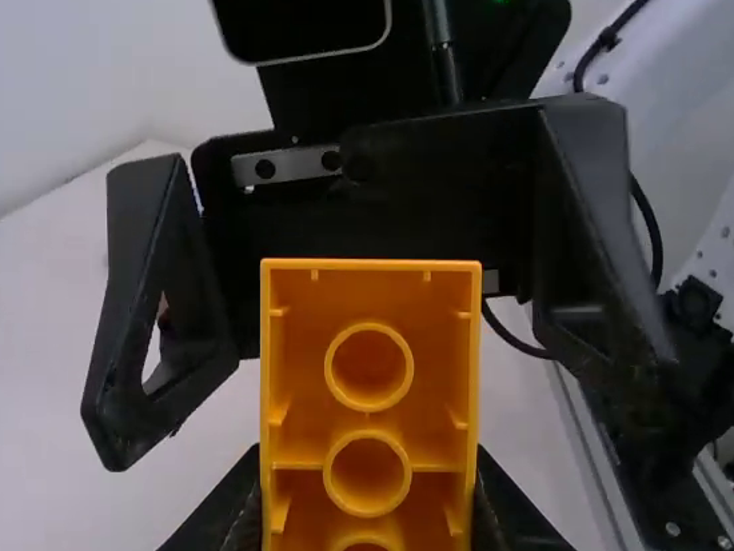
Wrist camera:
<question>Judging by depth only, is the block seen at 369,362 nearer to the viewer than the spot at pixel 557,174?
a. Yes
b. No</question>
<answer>a</answer>
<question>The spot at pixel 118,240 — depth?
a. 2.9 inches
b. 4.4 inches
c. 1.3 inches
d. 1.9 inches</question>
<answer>b</answer>
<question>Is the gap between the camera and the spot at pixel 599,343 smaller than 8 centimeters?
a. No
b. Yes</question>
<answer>a</answer>
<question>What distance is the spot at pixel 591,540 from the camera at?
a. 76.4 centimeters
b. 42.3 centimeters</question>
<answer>b</answer>
